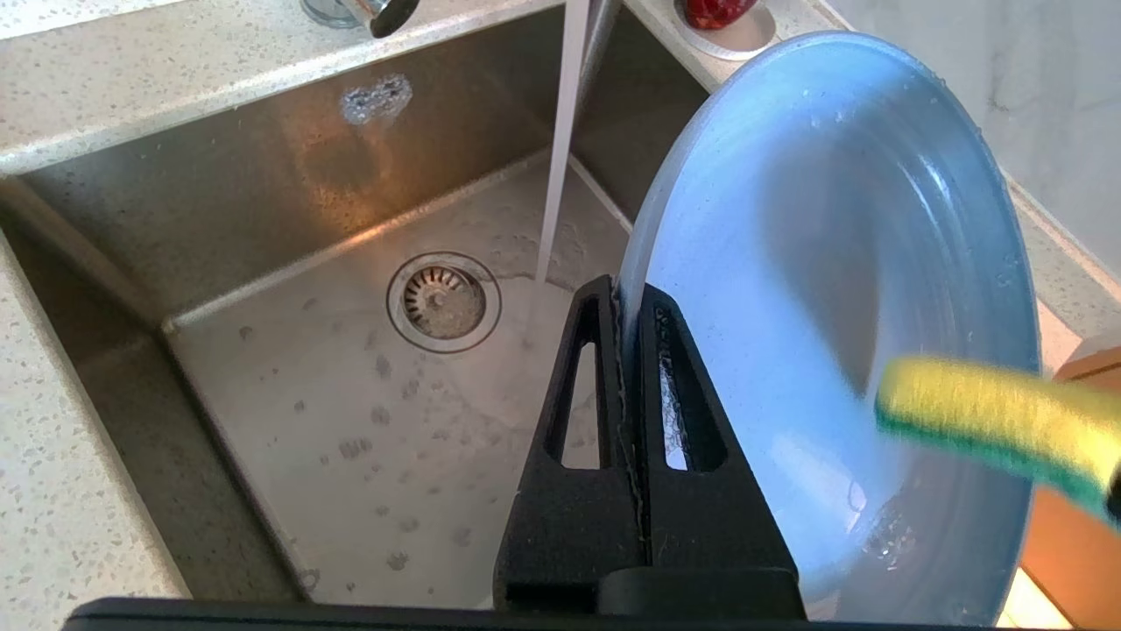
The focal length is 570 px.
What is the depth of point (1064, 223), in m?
0.403
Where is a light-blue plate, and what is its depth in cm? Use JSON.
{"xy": [827, 242], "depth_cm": 19.1}
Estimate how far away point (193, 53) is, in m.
0.380
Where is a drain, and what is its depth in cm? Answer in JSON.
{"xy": [441, 301], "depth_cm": 55.8}
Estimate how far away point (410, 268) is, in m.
0.564
